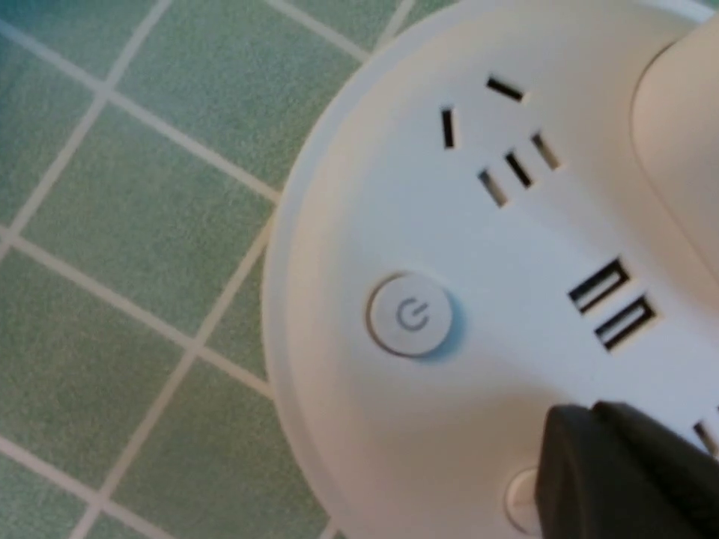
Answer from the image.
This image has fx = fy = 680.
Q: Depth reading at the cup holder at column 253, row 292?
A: I can't see the cup holder here.
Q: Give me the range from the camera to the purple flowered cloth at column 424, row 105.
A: I don't see any purple flowered cloth in this image.
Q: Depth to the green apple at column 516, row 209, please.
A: I can't find the green apple in this picture.
Q: Point to a small round button.
A: column 520, row 498
